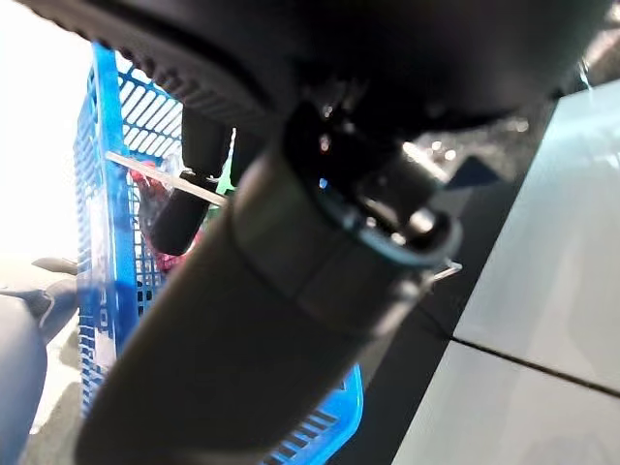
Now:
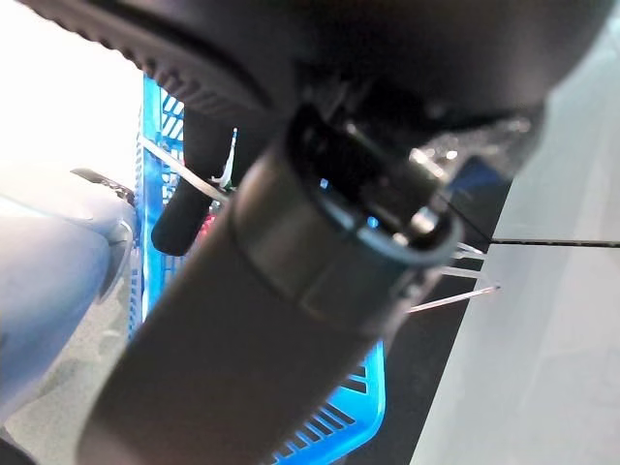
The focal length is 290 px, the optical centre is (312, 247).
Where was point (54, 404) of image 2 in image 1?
out of view
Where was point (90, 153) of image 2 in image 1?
[72, 221]
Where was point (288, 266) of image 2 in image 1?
moved
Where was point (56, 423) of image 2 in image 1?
out of view
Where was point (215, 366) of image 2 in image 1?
on the gripper
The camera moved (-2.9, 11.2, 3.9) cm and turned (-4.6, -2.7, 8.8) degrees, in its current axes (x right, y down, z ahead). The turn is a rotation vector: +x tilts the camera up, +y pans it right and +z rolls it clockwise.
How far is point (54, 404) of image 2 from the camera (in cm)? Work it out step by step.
Same point in image 1: out of view, so can't triangulate
Estimated depth ≈ 39.3 cm
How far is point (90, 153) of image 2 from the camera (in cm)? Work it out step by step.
Same point in image 1: (72, 221)
Lens distortion: small
Corrected for the turn = (72, 221) rotated by (4.6, 2.7, -8.8) degrees = (90, 234)
Disparity in y = 234 - 153 = 81 px
Pixels from centre = 234 - 247 = -13 px
Depth = (focal length · move down - pixels from centre · move ahead) / disparity = (290 · 11.2 - (-13) · 3.9) / 81 = (3248 - (-50.7)) / 81 = 3298.7 / 81 = 40.7 cm
